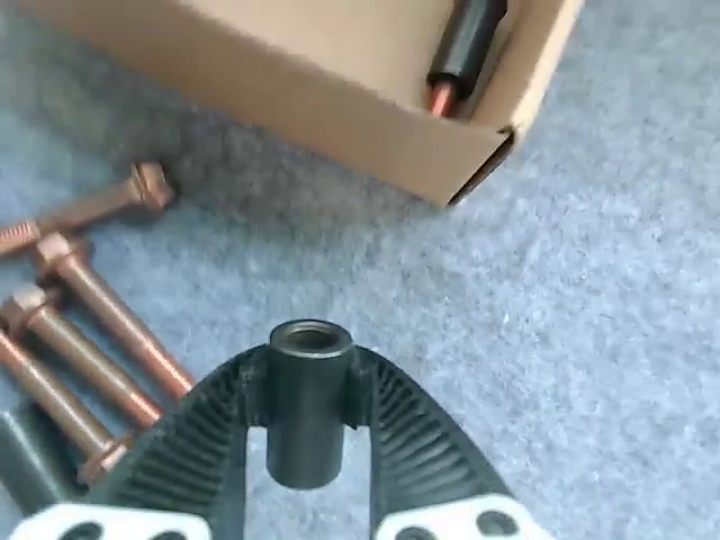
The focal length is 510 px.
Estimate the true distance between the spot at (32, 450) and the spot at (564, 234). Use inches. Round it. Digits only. 8
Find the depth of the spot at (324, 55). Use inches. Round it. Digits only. 8
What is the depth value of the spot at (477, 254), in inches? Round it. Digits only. 7
